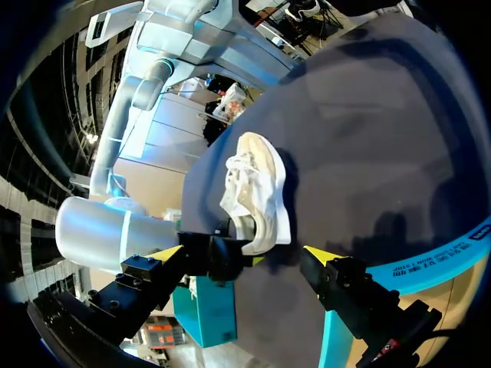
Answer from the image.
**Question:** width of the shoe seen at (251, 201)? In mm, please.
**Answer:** It measures about 129 millimetres.

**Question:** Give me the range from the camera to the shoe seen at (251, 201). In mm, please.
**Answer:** Depth: 308 millimetres.

